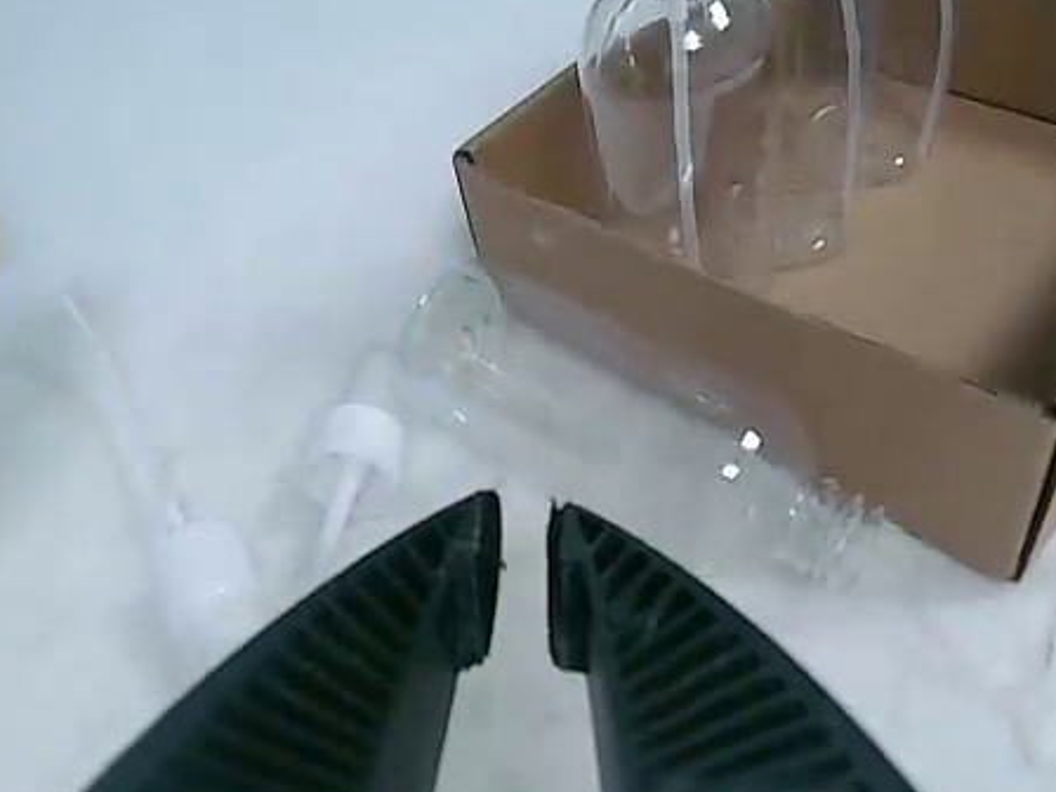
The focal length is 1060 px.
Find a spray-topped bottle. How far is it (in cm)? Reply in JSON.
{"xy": [677, 27], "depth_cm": 20.7}
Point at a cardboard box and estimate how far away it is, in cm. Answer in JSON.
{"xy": [993, 269], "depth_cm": 28.3}
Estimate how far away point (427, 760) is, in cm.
11.1
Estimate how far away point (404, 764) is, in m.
0.100
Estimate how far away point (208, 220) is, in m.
0.343
